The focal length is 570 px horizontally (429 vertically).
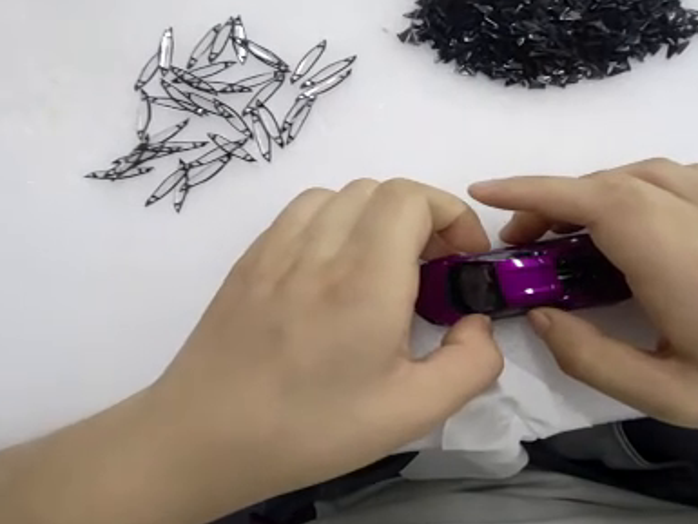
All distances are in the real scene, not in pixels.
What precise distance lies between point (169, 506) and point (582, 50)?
0.718 feet

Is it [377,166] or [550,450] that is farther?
[550,450]

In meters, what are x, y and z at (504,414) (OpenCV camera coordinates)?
(0.052, 0.066, 0.194)

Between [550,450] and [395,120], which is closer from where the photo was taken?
[395,120]

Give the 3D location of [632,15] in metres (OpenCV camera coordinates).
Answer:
(0.101, -0.117, 0.185)

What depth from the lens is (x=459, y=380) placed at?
16.0 cm

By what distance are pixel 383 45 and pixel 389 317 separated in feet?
0.465

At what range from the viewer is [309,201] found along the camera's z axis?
0.182m

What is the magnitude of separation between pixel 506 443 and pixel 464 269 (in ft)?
0.246

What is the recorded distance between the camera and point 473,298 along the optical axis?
0.189 m

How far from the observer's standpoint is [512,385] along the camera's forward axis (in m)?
0.194

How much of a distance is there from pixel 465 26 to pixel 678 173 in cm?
10.3

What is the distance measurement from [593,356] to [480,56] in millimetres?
141

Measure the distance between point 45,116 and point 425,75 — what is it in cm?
14.7

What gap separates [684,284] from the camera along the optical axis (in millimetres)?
136

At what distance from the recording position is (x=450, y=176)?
202 mm

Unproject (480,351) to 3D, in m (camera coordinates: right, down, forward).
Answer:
(0.038, 0.033, 0.167)

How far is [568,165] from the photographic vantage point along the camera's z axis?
0.198 meters

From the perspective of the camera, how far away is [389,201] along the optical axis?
0.501ft

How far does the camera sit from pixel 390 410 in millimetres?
149
